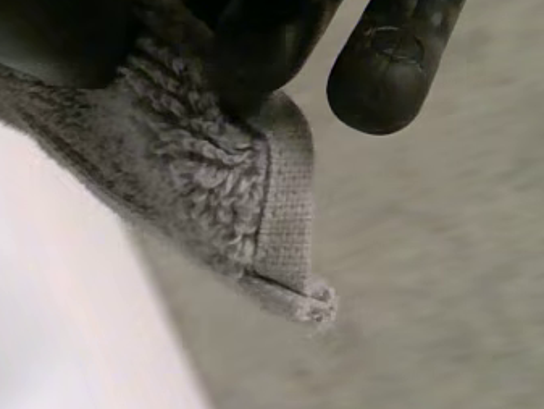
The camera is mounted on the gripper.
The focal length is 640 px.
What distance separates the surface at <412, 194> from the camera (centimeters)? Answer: 62.3 centimeters
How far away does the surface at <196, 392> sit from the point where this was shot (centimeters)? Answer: 67.1 centimeters
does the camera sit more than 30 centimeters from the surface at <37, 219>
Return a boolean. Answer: true
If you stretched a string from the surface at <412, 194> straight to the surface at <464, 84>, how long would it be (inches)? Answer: 4.4 inches
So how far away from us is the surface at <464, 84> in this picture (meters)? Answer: 0.605 meters
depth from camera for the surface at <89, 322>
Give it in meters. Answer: 0.540 meters
